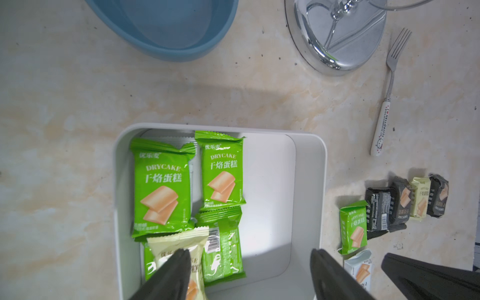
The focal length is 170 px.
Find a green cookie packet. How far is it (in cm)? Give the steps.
Location: (222, 148)
Edge pixels: (202, 171), (242, 168)
Apparent span = √((242 - 202)² + (171 - 168)²) = 40 px
Real span ≈ 4.1 cm
Depth = focal length · real span / apparent span = 170 · 4.1 / 40 = 17.4 cm
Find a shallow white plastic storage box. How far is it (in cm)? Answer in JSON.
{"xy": [284, 156], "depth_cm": 21.6}
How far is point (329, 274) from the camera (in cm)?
7.2
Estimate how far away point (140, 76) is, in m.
0.158
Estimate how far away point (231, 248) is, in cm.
18.1
